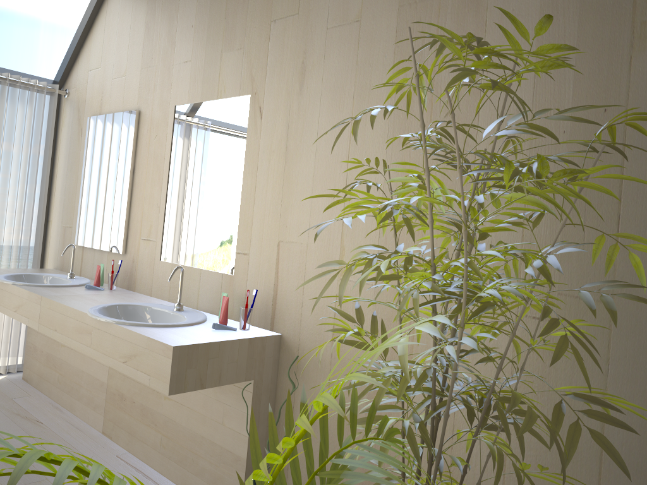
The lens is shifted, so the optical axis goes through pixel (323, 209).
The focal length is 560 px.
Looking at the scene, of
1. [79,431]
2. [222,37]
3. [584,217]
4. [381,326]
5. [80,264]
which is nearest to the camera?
[381,326]

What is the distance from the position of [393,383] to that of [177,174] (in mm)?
2142

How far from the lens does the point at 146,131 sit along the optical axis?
3300 millimetres

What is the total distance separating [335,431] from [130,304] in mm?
1216

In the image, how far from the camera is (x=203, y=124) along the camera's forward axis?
9.58 ft

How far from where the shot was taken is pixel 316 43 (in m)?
2.39

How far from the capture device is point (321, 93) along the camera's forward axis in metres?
2.35

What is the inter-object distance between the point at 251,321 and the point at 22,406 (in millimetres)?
1863

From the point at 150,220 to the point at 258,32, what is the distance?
1.24 metres

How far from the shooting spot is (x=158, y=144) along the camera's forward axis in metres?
3.19

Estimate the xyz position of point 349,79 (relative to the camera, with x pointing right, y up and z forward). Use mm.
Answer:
(103, 519, 2250)

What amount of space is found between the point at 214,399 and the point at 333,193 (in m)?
1.05

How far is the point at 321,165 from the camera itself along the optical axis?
2.31 meters

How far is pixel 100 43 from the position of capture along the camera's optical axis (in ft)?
12.5

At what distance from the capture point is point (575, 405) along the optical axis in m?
1.57

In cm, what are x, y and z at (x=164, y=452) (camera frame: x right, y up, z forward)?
(-76, -116, 267)

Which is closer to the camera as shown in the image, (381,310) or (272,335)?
(381,310)

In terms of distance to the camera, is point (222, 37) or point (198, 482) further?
point (222, 37)

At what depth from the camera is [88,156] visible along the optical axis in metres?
3.74

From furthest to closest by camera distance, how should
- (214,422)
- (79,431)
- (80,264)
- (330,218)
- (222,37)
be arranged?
(80,264) → (79,431) → (222,37) → (214,422) → (330,218)

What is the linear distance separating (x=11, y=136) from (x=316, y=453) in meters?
3.06

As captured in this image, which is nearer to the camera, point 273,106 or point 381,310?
point 381,310

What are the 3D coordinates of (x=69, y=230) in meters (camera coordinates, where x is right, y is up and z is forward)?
(-1.77, -0.15, 3.90)
